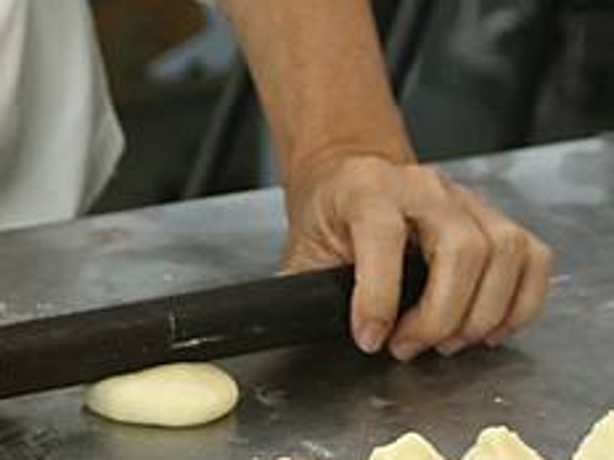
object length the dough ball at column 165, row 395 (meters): 0.07
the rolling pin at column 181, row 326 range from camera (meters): 1.81
